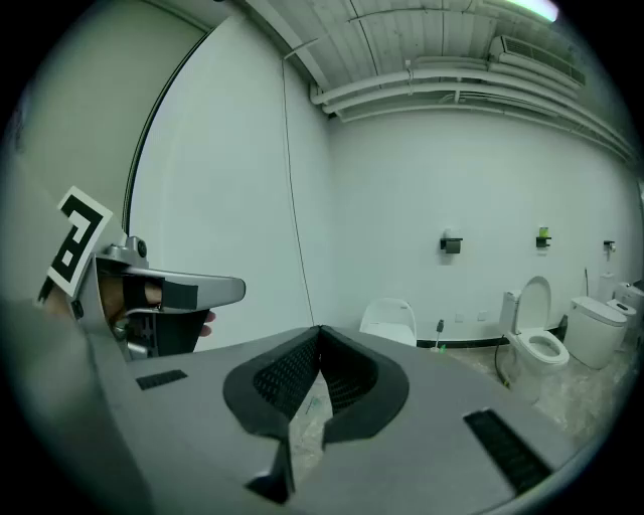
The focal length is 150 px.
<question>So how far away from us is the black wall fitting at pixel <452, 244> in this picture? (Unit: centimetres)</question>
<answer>105.2</answer>
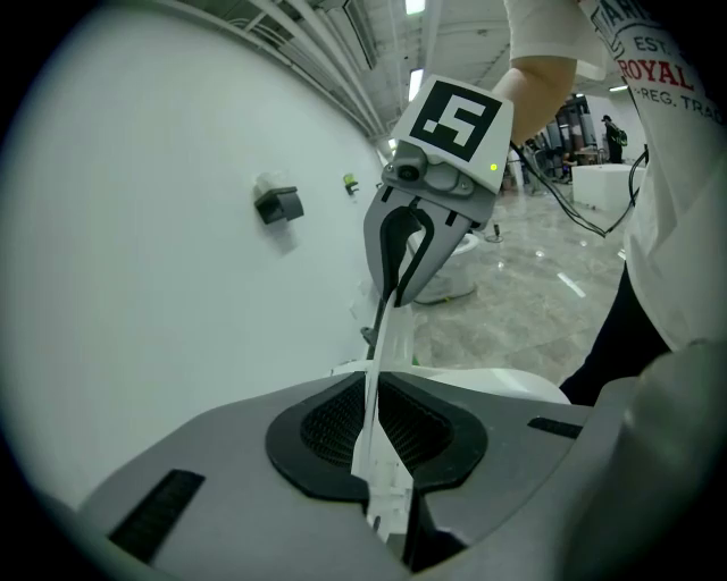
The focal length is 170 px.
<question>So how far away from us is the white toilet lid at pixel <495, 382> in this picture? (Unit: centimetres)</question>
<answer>34.6</answer>
